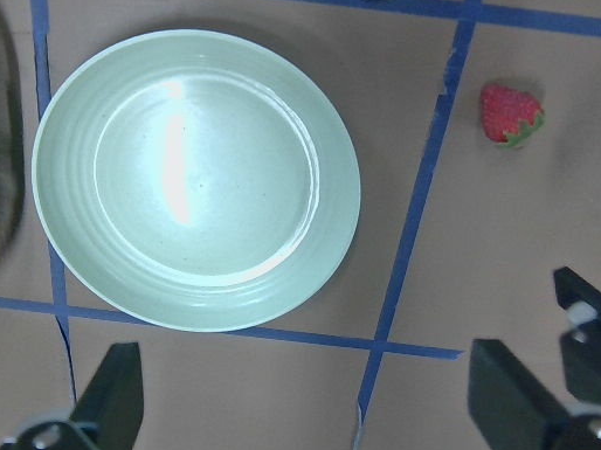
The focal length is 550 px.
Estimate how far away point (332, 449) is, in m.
0.458
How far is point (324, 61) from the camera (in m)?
0.310
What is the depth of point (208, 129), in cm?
32.5
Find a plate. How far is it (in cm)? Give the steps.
Position in the image: (198, 177)
Endpoints: (33, 180), (359, 180)
Apparent size = 359 - 33 = 326 px
Actual size ~ 19.1 cm
Depth = focal length * actual size / apparent size = 550 * 19.1 / 326 = 32.2 cm
